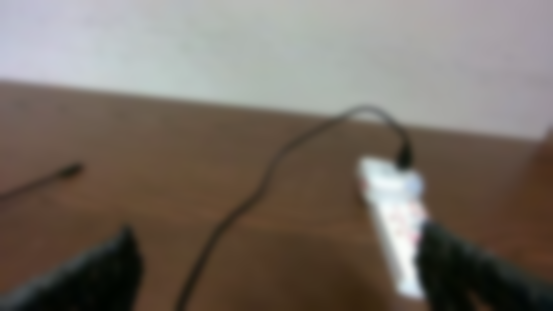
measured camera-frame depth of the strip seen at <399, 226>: 30.8 cm.
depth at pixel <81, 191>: 35.1 cm.
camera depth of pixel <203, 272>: 26.7 cm.
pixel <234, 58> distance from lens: 56.8 cm.
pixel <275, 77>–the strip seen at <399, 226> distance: 39.0 cm.
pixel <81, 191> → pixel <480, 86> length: 72.3 cm.
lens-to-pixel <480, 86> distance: 56.6 cm.
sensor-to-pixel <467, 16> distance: 50.4 cm.
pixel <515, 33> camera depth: 51.4 cm.
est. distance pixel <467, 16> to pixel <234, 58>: 44.1 cm.
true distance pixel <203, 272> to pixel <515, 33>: 66.1 cm.
